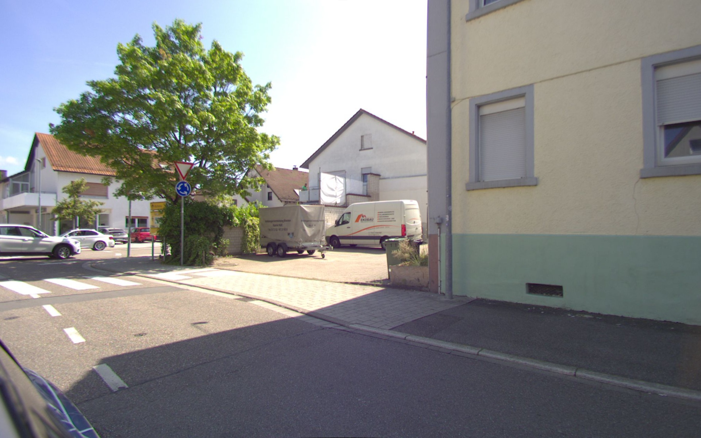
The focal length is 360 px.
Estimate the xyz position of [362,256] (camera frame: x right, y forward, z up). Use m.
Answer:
(0.84, 17.63, -1.82)

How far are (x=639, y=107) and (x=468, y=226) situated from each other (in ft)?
10.6

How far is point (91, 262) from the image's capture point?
16903 mm

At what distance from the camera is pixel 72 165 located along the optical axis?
35092 mm

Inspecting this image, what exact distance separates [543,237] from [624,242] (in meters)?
1.13

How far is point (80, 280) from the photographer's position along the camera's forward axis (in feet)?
35.3

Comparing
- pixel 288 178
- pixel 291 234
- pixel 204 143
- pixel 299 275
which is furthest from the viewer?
pixel 288 178

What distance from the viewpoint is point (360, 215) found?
2033 centimetres

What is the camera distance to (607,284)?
18.9 feet

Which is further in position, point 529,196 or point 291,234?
point 291,234

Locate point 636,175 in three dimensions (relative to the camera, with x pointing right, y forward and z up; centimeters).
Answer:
(446, 557, 63)

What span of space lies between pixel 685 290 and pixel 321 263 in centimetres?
1122

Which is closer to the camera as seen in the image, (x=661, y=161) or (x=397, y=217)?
(x=661, y=161)

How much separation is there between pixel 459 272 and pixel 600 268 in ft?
7.78

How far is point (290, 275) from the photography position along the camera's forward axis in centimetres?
1143

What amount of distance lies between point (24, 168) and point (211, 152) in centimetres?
3841

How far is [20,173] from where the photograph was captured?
39.8 meters

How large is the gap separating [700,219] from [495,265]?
9.58 ft

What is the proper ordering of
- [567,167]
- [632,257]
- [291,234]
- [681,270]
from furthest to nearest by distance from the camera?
[291,234], [567,167], [632,257], [681,270]

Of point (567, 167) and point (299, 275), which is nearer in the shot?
point (567, 167)

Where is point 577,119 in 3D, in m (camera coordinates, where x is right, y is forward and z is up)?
(3.89, 6.11, 1.61)

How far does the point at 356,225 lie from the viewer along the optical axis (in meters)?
20.4

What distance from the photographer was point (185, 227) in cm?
1540
